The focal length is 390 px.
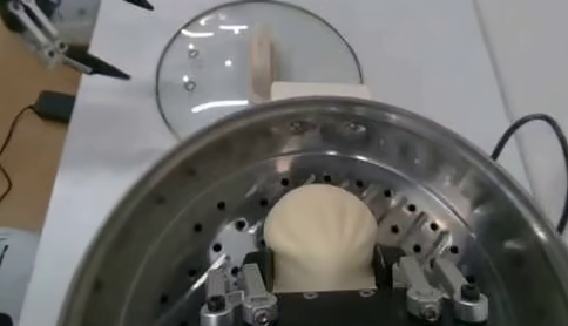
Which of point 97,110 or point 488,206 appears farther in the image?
point 97,110

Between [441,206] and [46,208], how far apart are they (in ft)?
4.163

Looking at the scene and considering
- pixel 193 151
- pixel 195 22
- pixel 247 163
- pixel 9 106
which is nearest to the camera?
pixel 193 151

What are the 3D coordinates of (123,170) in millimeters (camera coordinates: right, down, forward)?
(-194, 9, 480)

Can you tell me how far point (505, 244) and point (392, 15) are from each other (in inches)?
17.89

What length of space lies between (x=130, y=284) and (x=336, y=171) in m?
0.158

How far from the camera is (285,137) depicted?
286 mm

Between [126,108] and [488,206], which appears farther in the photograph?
[126,108]

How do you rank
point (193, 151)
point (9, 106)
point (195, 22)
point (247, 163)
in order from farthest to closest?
point (9, 106) → point (195, 22) → point (247, 163) → point (193, 151)

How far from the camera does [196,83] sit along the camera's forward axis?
526 millimetres

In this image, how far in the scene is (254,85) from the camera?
491 millimetres

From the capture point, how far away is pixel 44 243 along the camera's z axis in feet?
1.438

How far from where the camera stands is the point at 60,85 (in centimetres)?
143.0

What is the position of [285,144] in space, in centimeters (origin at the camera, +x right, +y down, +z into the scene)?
(0.2, -1.3, 29.0)

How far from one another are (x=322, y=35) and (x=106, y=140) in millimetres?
330

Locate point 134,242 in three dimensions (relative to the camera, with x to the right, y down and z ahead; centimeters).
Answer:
(-9.1, 4.8, 24.0)

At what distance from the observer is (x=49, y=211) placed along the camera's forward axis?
455mm

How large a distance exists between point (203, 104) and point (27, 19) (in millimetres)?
210

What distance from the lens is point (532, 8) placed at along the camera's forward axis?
504mm

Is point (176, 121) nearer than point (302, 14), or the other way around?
point (176, 121)

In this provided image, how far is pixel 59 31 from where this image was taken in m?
0.358

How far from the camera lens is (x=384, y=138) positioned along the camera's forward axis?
0.922ft

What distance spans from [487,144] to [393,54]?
0.617 ft
